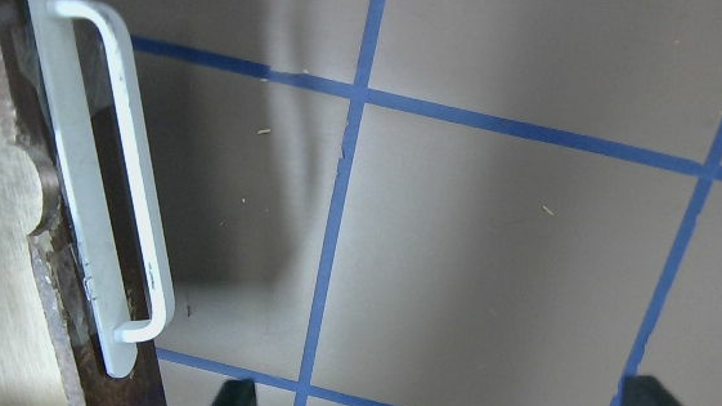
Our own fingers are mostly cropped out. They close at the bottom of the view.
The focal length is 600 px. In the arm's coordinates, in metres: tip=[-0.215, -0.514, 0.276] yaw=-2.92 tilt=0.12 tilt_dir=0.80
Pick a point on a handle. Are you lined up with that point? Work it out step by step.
Handle: at (53, 10)
Going straight down, the gripper lands at: (459, 196)
Error right in the picture ≈ -0.173 m
Error up in the picture ≈ 0.112 m
Picture right, in the arm's axes = (cos(yaw), sin(yaw)) = (cos(-2.92), sin(-2.92)) = (-0.976, -0.220)
Picture up, in the arm's axes = (-sin(yaw), cos(yaw)) = (0.220, -0.976)
Move = error right · picture right + error up · picture up = -0.173 · (-0.976, -0.220) + 0.112 · (0.220, -0.976) = (0.193, -0.071) m
Goal = tip + move = (-0.215, -0.514) + (0.193, -0.071) = (-0.022, -0.585) m
Distance to move = √(0.193² + (-0.071)²) = 0.206 m
Lined up (within 0.02 m)? 0.206 ≥ 0.02, so no
